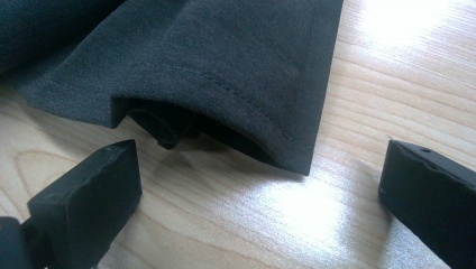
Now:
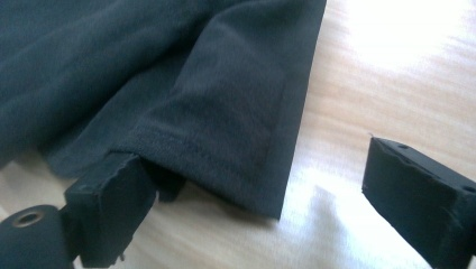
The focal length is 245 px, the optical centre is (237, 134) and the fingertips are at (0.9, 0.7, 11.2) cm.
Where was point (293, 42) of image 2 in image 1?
out of view
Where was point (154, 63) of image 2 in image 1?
out of view
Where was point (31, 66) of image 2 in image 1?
out of view
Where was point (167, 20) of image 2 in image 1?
out of view
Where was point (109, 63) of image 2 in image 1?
out of view
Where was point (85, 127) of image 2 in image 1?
[72, 52]
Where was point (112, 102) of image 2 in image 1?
[106, 23]
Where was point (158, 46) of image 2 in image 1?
out of view
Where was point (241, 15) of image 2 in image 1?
out of view
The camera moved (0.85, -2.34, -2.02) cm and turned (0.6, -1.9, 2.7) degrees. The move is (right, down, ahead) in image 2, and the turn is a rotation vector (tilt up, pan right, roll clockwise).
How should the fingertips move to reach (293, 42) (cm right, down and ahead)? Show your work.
In image 1: out of view, so can't triangulate
Depth by eye: about 14.2 cm
Right of the camera = (x - centre x) * depth / focal length = (293 - 237) * 14.2 / 245 = 3.2 cm
Down from the camera = (y - centre y) * depth / focal length = (42 - 134) * 14.2 / 245 = -5.3 cm
Offset = (right, down, depth) - fingertips = (3.2, -5.3, 14.2) - (0.9, 0.7, 11.2) = (2.3, -6.0, 3.0) cm
If I closed now, would that point be between the fingertips? no
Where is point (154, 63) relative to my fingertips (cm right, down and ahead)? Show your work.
In image 1: out of view, so can't triangulate
Depth by eye: about 14.7 cm
Right of the camera = (x - centre x) * depth / focal length = (154 - 237) * 14.7 / 245 = -5.0 cm
Down from the camera = (y - centre y) * depth / focal length = (63 - 134) * 14.7 / 245 = -4.3 cm
Offset = (right, down, depth) - fingertips = (-5.0, -4.3, 14.7) - (0.9, 0.7, 11.2) = (-5.9, -5.0, 3.5) cm
If I closed now, would that point be between the fingertips? no
